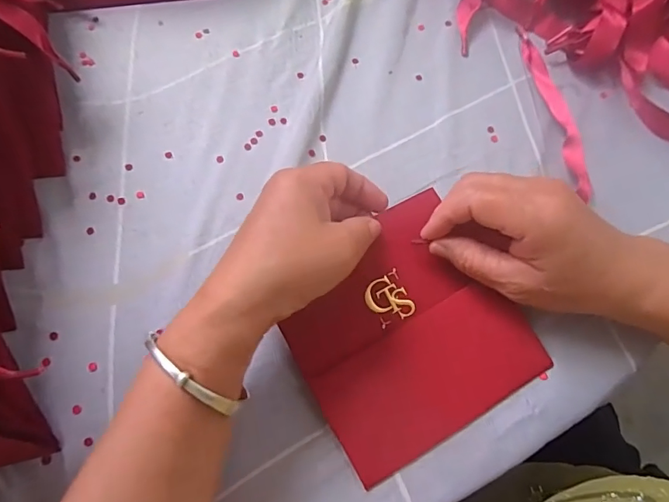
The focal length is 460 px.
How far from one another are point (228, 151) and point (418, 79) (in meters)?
0.160

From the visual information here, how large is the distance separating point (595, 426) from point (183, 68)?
1.835 ft

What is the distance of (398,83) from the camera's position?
0.363 meters

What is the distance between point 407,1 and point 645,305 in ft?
0.993

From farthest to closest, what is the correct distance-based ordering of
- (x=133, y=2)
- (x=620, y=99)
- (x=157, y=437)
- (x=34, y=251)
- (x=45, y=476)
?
(x=133, y=2)
(x=620, y=99)
(x=34, y=251)
(x=45, y=476)
(x=157, y=437)

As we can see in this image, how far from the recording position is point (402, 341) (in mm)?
288

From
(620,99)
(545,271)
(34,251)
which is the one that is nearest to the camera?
(545,271)

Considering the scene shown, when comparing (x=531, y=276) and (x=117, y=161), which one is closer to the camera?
(x=531, y=276)

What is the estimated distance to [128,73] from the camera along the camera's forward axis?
37.3 cm

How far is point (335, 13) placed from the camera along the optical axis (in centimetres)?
37.8

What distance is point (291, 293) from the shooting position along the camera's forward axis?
0.747 ft

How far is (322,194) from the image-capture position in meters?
0.252

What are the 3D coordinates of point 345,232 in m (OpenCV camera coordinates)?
(0.006, -0.010, 0.242)

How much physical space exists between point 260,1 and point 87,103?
0.167 m

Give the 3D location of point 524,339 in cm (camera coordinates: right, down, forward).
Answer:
(12.1, 5.6, 29.0)

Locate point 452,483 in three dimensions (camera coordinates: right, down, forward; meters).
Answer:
(0.069, 0.135, 0.269)

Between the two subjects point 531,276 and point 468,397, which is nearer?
point 531,276

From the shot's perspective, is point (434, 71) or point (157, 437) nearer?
point (157, 437)

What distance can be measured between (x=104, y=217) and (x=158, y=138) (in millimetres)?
71

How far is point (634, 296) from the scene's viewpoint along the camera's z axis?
24.9cm

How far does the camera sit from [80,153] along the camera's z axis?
0.347 m

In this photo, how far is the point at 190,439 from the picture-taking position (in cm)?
21.2

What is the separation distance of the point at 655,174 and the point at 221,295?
1.063ft
